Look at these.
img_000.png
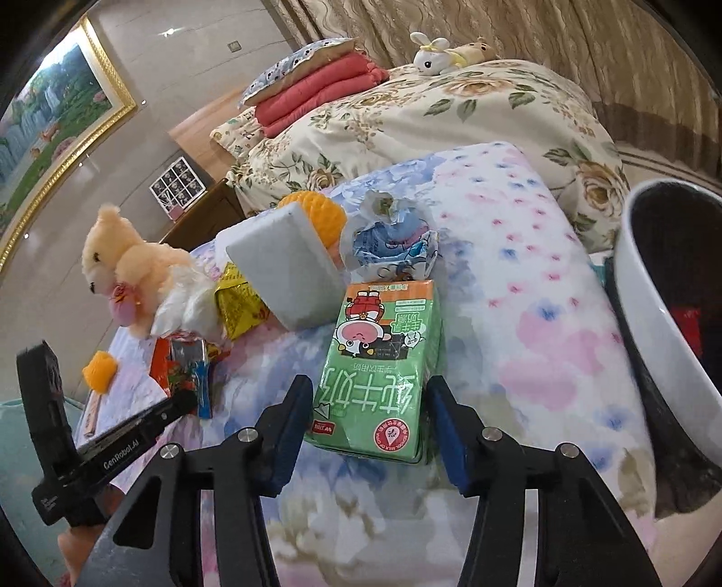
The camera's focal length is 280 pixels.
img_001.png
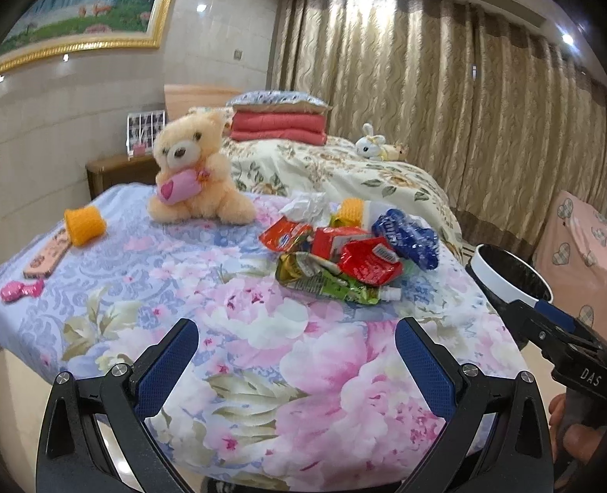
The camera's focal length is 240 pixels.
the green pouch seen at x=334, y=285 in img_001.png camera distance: 262mm
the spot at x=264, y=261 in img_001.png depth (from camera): 314mm
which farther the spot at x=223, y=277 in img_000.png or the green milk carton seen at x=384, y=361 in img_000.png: The spot at x=223, y=277 in img_000.png
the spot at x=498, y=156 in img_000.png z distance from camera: 241mm
